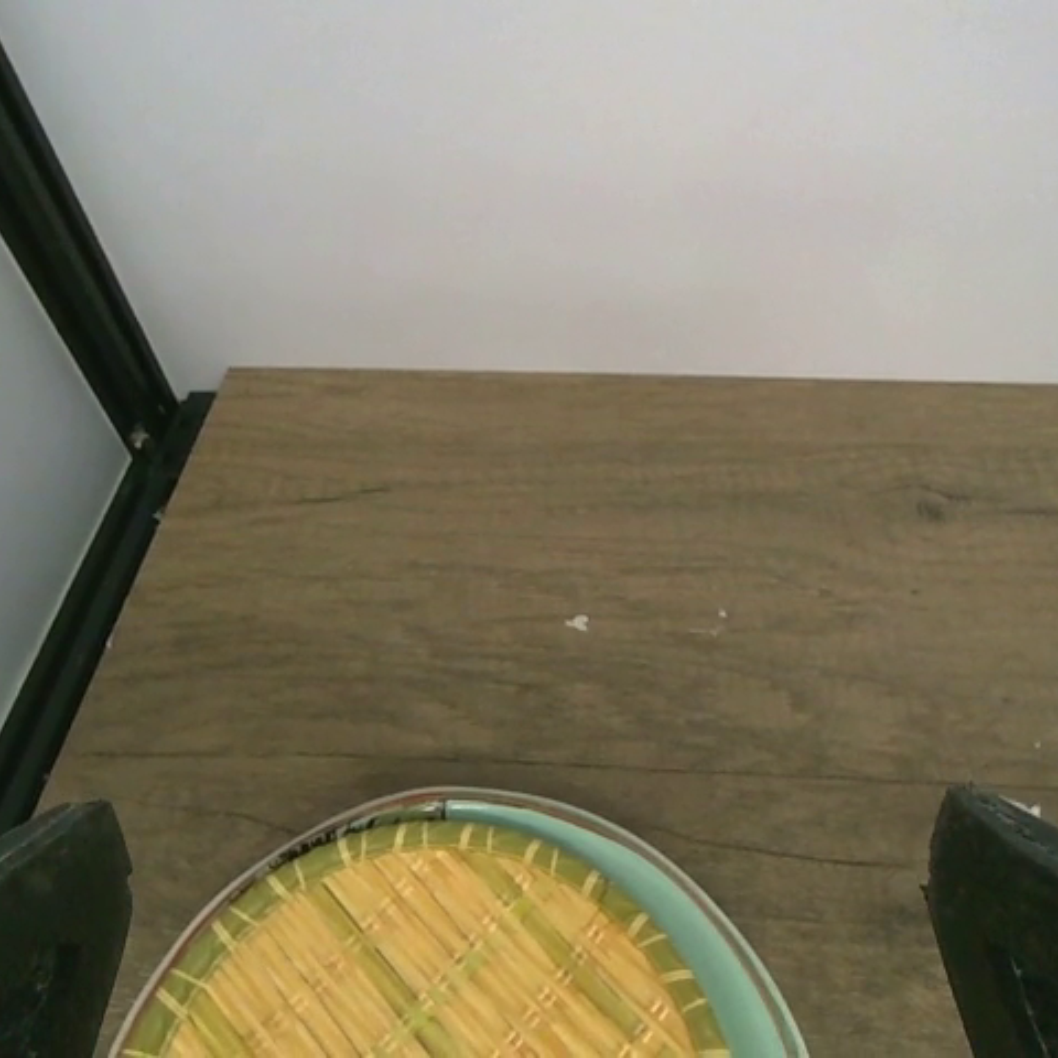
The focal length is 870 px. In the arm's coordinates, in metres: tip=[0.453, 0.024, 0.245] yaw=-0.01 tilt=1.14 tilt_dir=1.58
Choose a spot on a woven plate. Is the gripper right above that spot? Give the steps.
Woven plate: at (422, 935)
Going straight down, the gripper lands: below the picture
Offset right in the picture ≈ -0.043 m
Offset up in the picture ≈ 0.045 m
Picture right, in the arm's axes = (cos(yaw), sin(yaw)) = (cos(-0.01), sin(-0.01)) = (1.000, -0.010)
Picture up, in the arm's axes = (-sin(yaw), cos(yaw)) = (0.010, 1.000)
Move = offset right × picture right + offset up × picture up = -0.043 × (1.000, -0.010) + 0.045 × (0.010, 1.000) = (-0.043, 0.045) m
New position = tip + move = (0.453, 0.024) + (-0.043, 0.045) = (0.410, 0.069) m
Distance to move = √((-0.043)² + 0.045²) = 0.062 m
Lined up (within 0.02 m)? 0.062 ≥ 0.02, so no
